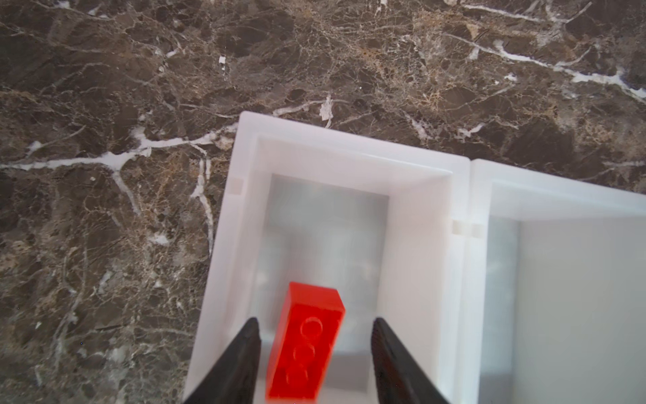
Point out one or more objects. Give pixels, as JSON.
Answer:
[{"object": "red brick", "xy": [304, 344]}]

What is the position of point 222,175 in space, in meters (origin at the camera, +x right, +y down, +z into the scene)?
(-0.074, -0.019, 0.184)

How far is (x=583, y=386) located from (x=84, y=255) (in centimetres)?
35.0

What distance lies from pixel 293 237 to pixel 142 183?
12.5cm

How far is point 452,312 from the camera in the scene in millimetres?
109

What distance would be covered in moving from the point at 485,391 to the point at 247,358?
0.700 feet

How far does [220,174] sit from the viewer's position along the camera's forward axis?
184 millimetres

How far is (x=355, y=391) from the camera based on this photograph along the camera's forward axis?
0.570 feet

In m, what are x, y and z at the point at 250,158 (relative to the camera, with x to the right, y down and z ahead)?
(-0.031, -0.019, 0.108)

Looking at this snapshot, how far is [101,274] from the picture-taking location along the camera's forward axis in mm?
169

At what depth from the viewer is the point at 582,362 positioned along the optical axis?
146 mm

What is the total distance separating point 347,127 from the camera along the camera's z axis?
19.8 cm

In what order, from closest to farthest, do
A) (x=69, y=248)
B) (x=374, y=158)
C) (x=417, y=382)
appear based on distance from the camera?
(x=417, y=382) → (x=374, y=158) → (x=69, y=248)

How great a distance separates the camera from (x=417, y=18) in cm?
21.6

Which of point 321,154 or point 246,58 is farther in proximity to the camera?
point 246,58

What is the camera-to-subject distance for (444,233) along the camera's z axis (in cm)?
11.4

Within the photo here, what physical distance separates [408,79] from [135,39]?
0.238m

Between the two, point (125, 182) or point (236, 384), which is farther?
point (125, 182)
